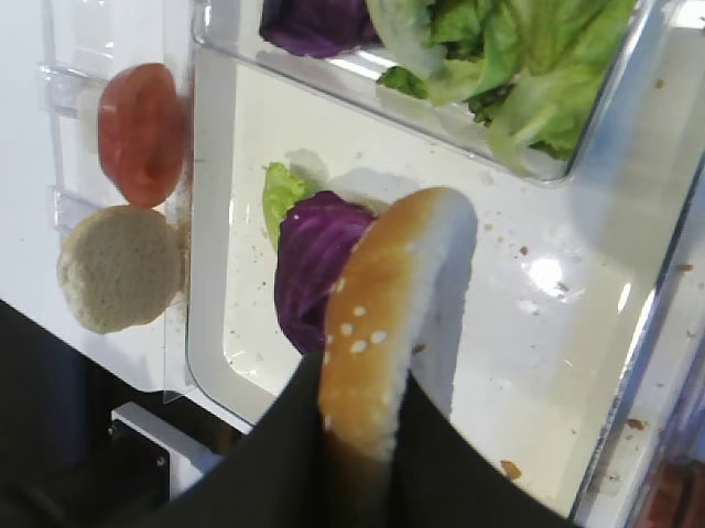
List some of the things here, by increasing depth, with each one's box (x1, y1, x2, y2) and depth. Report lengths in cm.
green lettuce leaf: [489, 0, 636, 174], 19.2 cm
green lettuce leaf: [507, 0, 620, 75], 19.7 cm
green lettuce leaf: [430, 0, 494, 54], 21.4 cm
green lettuce leaf: [367, 0, 446, 79], 22.7 cm
green lettuce leaf: [427, 2, 520, 106], 23.2 cm
green lettuce leaf: [467, 85, 512, 127], 23.4 cm
white tray: [188, 32, 704, 515], 24.3 cm
green lettuce leaf: [377, 66, 429, 99], 25.5 cm
purple cabbage leaf: [274, 191, 375, 353], 26.4 cm
purple cabbage leaf: [260, 0, 379, 58], 26.4 cm
green lettuce leaf: [262, 163, 315, 250], 29.2 cm
red tomato slice: [98, 64, 186, 208], 30.5 cm
clear plastic container: [194, 0, 683, 183], 30.9 cm
clear plastic container: [37, 0, 194, 399], 39.2 cm

